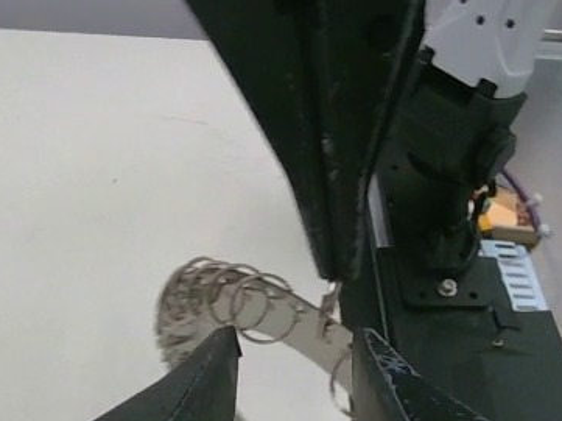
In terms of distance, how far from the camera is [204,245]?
485 mm

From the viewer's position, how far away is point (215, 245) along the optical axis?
486 mm

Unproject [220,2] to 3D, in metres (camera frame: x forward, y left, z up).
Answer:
(0.122, 0.012, 0.040)

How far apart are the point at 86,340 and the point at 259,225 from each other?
0.540 ft

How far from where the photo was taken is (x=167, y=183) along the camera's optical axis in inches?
20.83

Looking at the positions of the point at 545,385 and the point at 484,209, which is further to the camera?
the point at 484,209

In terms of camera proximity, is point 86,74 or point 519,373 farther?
point 86,74

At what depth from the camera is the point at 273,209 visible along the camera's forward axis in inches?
20.39

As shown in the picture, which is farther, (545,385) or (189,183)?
(189,183)

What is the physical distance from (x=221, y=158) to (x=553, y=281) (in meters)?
0.301

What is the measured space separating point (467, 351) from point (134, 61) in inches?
17.25

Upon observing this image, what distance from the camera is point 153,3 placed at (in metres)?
0.709

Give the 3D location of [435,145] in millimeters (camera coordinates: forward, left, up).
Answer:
(418, -105, 43)

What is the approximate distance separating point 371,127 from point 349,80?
13 millimetres

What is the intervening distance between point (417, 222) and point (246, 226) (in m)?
0.138

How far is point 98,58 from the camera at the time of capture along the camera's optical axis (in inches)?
25.35

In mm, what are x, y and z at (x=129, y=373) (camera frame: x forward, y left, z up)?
(402, 101, -109)

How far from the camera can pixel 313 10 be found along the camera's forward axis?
124 millimetres

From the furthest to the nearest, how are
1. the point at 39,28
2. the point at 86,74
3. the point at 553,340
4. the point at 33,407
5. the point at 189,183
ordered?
the point at 39,28 > the point at 86,74 > the point at 189,183 > the point at 553,340 > the point at 33,407

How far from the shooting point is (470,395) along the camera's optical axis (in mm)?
405

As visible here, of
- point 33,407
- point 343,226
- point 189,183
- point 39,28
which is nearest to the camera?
point 343,226

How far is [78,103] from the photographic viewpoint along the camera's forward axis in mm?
592

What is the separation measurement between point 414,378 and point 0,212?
457mm
